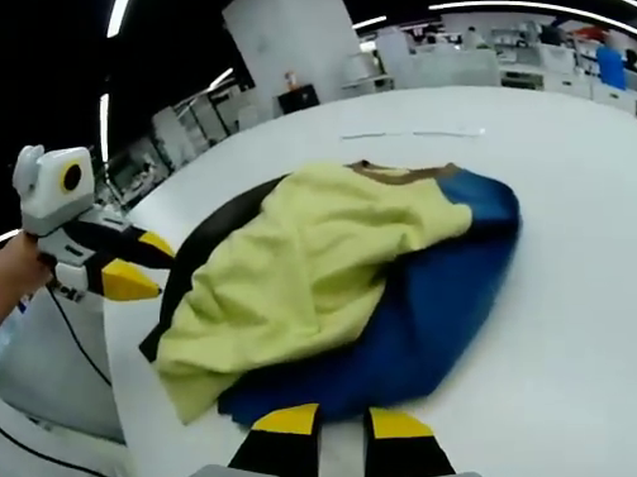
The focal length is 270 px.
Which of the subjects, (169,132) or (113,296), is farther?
(169,132)

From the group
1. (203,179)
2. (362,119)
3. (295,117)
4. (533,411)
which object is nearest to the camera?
(533,411)

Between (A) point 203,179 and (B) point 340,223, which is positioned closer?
(B) point 340,223

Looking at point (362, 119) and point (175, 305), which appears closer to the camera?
point (175, 305)

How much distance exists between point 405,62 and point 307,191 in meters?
2.430

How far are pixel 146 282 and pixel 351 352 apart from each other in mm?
155

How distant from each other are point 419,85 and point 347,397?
2.520 m

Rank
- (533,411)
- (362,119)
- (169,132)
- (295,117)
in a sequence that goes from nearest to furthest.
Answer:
(533,411) → (362,119) → (295,117) → (169,132)

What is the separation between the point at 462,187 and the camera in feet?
0.752

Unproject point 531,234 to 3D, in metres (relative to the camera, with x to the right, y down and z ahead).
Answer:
(0.162, -0.010, 0.160)

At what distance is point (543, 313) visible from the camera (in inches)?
4.35

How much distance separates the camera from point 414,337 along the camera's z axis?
0.122 metres

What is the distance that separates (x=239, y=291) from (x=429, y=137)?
0.378m

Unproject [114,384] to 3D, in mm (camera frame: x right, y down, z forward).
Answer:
(-238, 151, 206)

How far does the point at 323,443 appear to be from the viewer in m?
0.105

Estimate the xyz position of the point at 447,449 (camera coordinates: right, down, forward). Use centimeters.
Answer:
(5.7, 9.1, 8.1)

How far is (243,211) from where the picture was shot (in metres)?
0.252

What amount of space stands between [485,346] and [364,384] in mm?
69

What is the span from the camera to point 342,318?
0.149m

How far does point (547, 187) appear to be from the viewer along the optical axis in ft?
0.634

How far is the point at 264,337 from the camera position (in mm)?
153

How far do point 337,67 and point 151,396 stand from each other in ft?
10.670

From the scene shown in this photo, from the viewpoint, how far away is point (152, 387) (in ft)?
0.587
